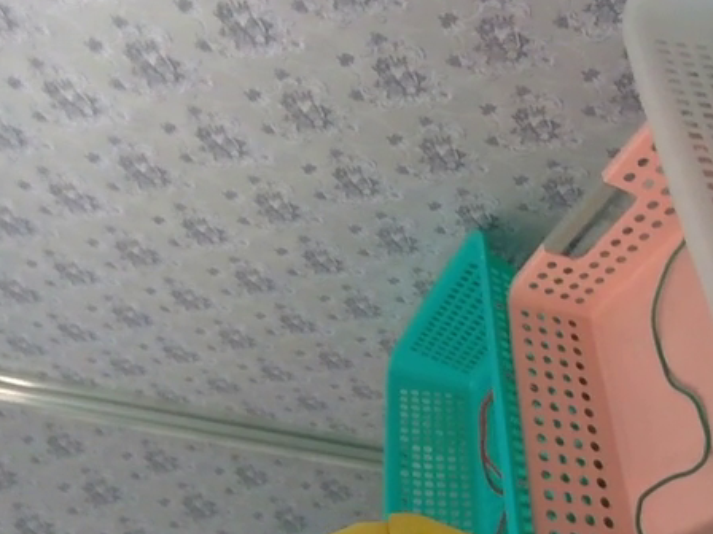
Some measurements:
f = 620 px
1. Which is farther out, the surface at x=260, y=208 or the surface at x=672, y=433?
the surface at x=260, y=208
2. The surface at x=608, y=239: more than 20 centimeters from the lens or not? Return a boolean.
true
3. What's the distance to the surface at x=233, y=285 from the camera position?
around 72.2 centimeters
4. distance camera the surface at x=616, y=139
around 56.0 centimeters
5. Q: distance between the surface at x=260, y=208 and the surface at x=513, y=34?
around 29.0 centimeters
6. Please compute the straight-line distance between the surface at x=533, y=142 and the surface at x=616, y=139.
around 7.4 centimeters
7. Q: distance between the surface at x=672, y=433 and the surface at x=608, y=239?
around 15.6 centimeters
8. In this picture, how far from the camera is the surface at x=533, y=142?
around 56.7 centimeters
